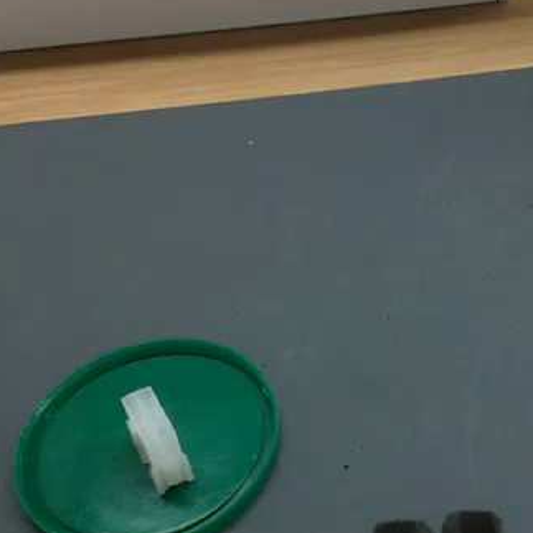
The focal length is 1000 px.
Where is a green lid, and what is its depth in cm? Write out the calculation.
Pixel: (76, 476)
Edge pixels: (20, 503), (275, 401)
Apparent size = sqrt((275 - 20)^2 + (503 - 401)^2) = 275 px
Actual size: about 8.6 cm
Depth = focal length * actual size / apparent size = 1000 * 8.6 / 275 = 31.3 cm
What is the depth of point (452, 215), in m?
0.40
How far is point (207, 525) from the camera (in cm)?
30.5
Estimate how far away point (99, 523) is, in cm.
31.2
